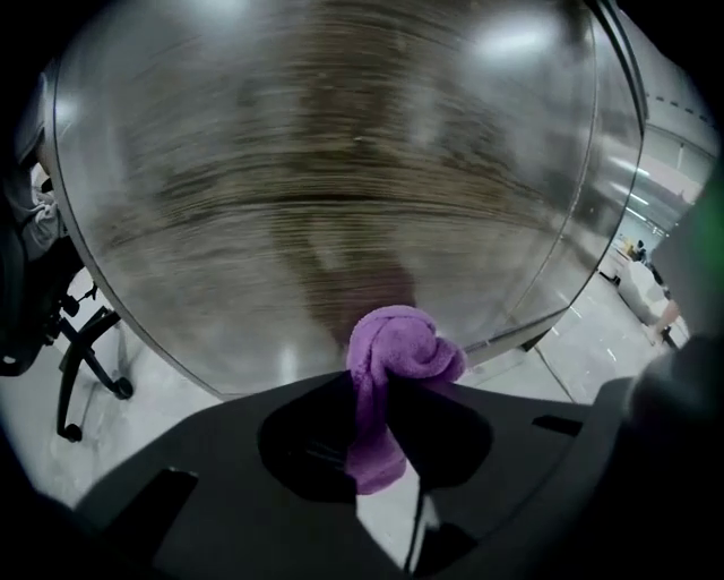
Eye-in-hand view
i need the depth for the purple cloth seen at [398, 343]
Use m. 0.097
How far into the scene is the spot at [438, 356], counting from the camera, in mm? 98
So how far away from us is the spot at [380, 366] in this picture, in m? 0.093
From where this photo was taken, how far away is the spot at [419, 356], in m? 0.095
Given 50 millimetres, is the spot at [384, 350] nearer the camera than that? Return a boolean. False
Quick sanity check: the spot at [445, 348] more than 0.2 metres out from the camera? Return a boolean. False
